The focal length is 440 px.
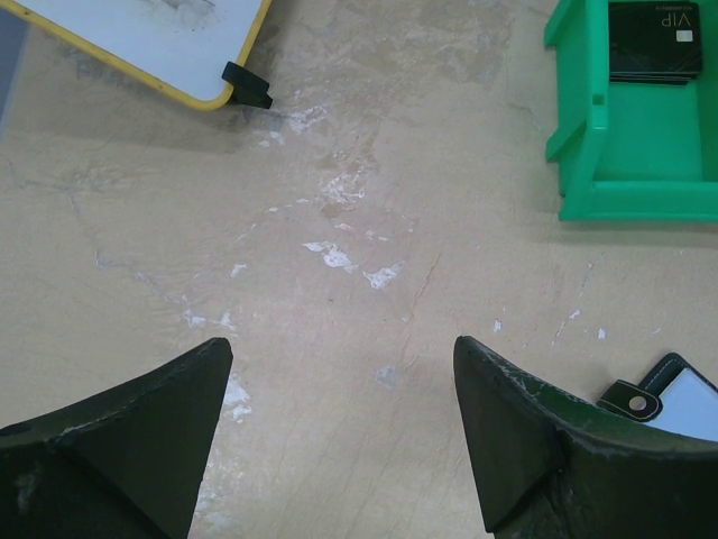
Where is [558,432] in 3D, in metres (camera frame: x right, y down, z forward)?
(0.032, 0.027, 0.072)

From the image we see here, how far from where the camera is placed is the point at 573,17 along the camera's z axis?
296 mm

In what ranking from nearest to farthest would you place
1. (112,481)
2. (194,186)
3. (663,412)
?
(112,481) < (663,412) < (194,186)

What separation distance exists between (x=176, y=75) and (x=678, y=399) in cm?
39.5

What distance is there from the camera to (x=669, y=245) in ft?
0.997

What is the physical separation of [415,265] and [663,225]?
178mm

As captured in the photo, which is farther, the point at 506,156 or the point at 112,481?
the point at 506,156

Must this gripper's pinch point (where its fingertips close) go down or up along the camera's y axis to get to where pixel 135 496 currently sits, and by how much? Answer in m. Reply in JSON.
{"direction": "down", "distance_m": 0.019}

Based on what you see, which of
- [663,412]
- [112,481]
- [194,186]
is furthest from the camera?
[194,186]

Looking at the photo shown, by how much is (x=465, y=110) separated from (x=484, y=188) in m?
0.062

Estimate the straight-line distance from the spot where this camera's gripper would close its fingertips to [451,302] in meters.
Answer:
0.176

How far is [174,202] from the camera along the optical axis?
1.097 ft

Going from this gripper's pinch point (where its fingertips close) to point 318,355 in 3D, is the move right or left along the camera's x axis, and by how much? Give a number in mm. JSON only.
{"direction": "left", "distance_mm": 25}

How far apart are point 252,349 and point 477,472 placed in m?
0.227

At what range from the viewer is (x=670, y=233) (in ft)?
1.000

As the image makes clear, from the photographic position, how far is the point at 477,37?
0.334m

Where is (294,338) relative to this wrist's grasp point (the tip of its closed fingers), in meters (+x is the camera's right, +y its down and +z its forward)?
(-0.042, 0.022, 0.166)

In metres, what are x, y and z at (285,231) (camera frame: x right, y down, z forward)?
(-0.059, -0.031, 0.325)

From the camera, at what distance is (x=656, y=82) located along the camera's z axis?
316mm

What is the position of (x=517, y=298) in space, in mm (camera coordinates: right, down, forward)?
(108, 17, 307)

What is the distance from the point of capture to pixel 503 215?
315mm

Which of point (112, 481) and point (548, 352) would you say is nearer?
point (112, 481)

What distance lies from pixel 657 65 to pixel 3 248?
0.514 meters

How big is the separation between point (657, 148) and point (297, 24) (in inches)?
11.39

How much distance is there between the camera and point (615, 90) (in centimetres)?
31.8

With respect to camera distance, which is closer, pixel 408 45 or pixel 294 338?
pixel 294 338

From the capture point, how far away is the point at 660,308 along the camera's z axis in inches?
11.77
